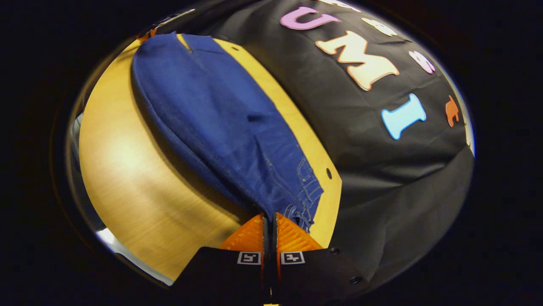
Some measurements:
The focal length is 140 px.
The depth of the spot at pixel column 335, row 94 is 19.1 in.
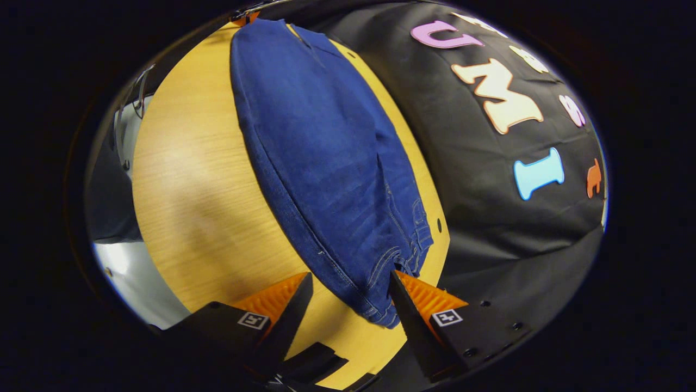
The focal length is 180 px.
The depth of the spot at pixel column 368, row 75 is 18.7 in.
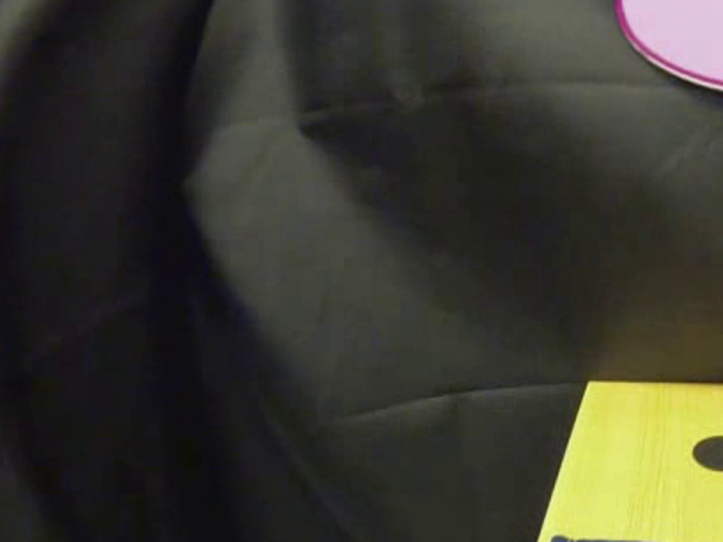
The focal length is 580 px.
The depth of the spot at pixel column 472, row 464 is 23.5 in.
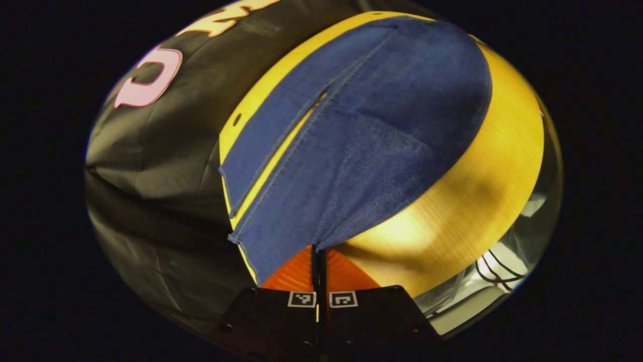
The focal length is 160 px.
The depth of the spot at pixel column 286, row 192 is 8.5 in.
